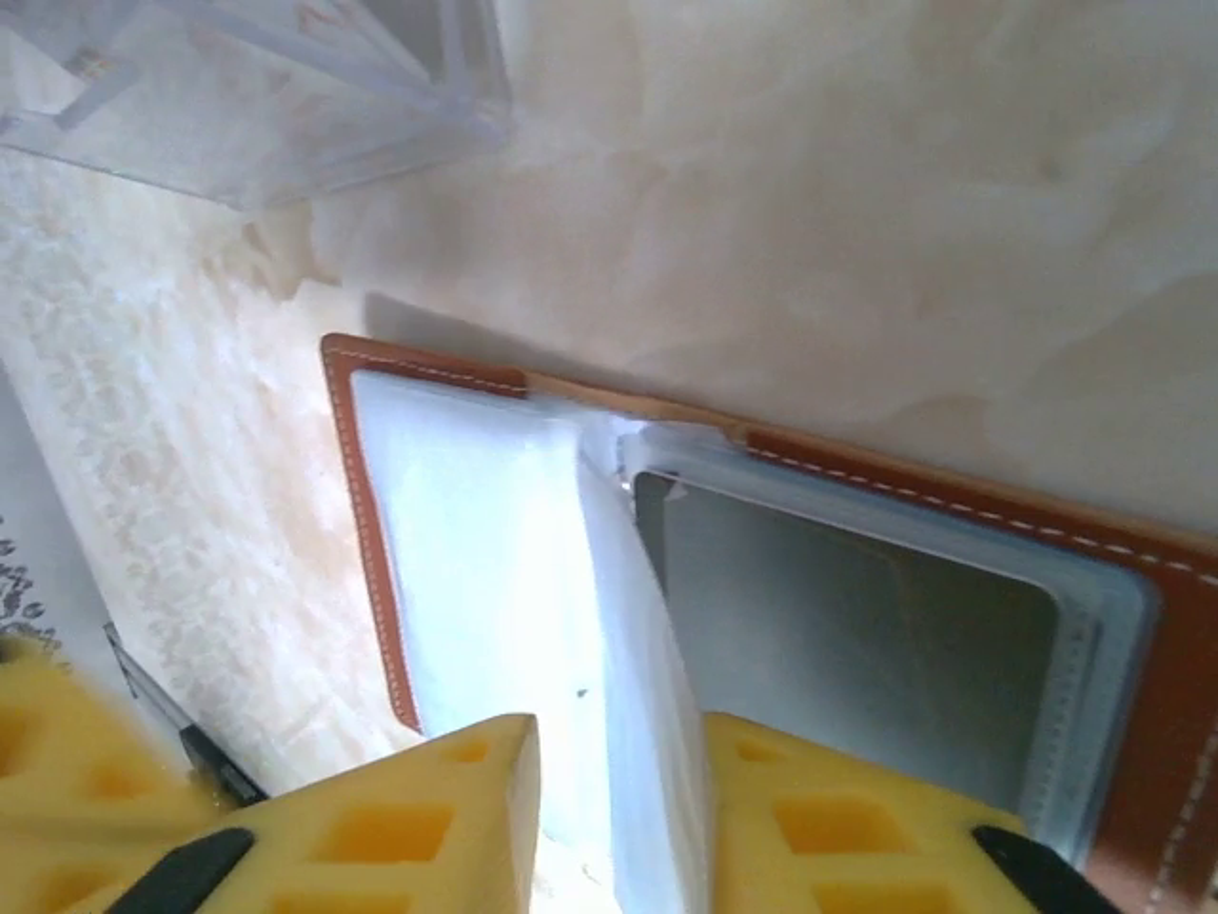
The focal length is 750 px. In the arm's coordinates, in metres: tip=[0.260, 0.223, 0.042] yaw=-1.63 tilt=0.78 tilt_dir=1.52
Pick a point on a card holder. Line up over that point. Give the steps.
Card holder: pixel (1097, 629)
Spot straight below the gripper: (744, 643)
Error right in the picture ≈ 0.041 m
Error up in the picture ≈ 0.023 m
Picture right, in the arm's axes = (cos(yaw), sin(yaw)) = (cos(-1.63), sin(-1.63)) = (-0.059, -0.998)
Picture up, in the arm's axes = (-sin(yaw), cos(yaw)) = (0.998, -0.059)
Move = error right * picture right + error up * picture up = 0.041 * (-0.059, -0.998) + 0.023 * (0.998, -0.059) = (0.021, -0.042) m
New position = tip + move = (0.260, 0.223) + (0.021, -0.042) = (0.281, 0.181) m
Length of the move = sqrt(0.021^2 + (-0.042)^2) = 0.047 m
Lined up to begin with (within 0.02 m)? 0.047 >= 0.02, so no
